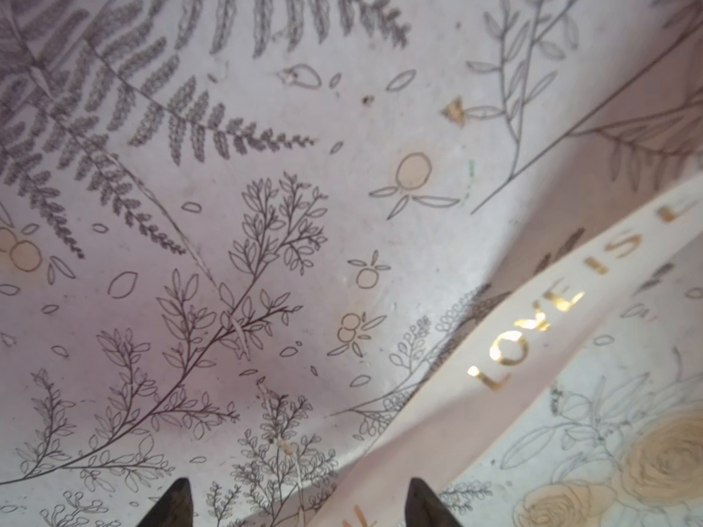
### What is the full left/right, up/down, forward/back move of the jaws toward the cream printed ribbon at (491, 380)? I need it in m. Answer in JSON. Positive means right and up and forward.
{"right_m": 0.059, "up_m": 0.021, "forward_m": 0.021}

